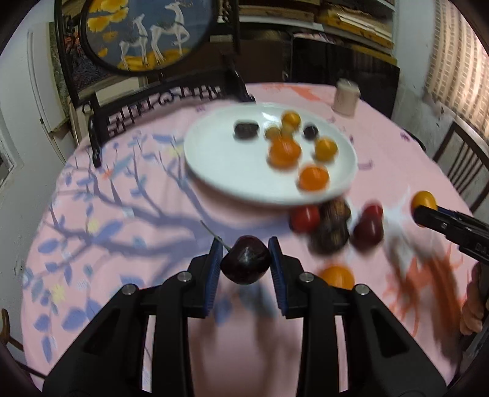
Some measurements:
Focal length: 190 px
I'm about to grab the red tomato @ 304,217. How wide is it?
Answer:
1.3 inches
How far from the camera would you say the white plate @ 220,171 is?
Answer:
9.8 inches
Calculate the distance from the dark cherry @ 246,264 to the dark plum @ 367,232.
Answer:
5.5 inches
